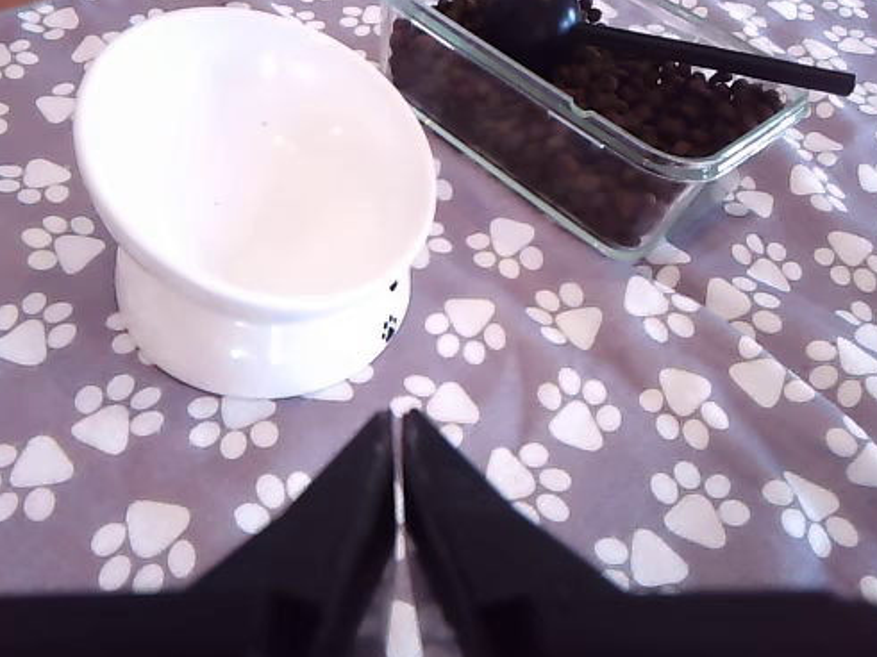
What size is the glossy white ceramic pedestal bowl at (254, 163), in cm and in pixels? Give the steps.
Physical size ≈ 14.9 cm
Edge pixels: (211, 8), (320, 389)
Apparent size = √((320 − 211)² + (389 − 8)²) = 396 px
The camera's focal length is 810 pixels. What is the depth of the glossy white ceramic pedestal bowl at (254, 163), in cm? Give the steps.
Distance from the camera = focal length × physical size ÷ apparent size = 810 × 14.9 ÷ 396 = 30.5 cm
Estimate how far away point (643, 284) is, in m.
0.343
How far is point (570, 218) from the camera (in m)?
0.363
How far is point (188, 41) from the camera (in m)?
0.302
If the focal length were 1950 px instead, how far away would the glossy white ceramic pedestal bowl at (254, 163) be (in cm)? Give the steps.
Distance from the camera = focal length × physical size ÷ apparent size = 1950 × 14.9 ÷ 396 = 73.4 cm
